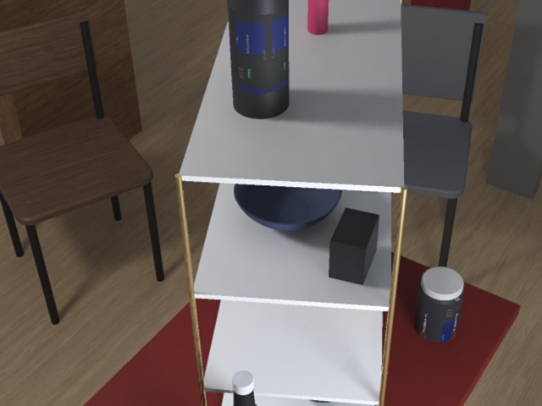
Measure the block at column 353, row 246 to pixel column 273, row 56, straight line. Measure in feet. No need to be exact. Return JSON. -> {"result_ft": 1}
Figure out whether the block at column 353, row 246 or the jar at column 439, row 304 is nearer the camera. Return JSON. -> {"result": "block"}
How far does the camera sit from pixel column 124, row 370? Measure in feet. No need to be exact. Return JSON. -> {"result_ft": 5}
